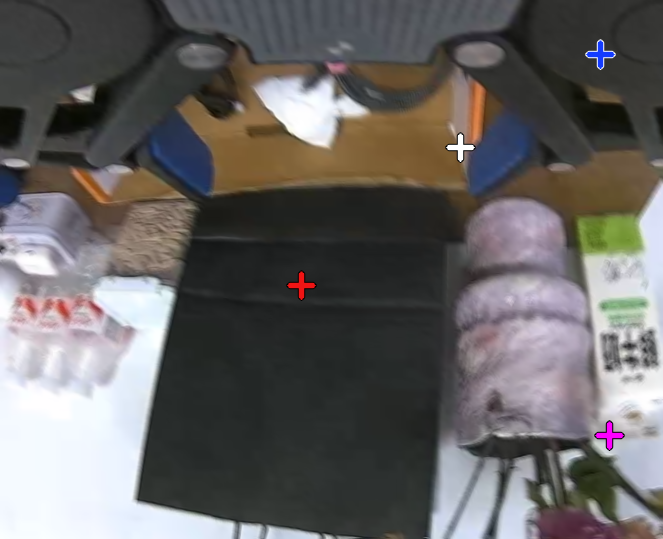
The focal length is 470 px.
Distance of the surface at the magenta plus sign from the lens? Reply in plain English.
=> Approximately 36.9 cm.
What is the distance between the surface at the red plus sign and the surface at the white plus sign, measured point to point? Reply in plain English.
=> Somewhere around 18.8 cm.
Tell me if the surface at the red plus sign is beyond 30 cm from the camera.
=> yes
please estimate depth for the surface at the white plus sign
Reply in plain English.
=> The camera is 34.9 cm from the surface at the white plus sign.
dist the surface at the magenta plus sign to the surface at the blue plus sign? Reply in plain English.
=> Around 42.8 cm.
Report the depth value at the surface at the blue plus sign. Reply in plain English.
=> Close to 5.5 cm.
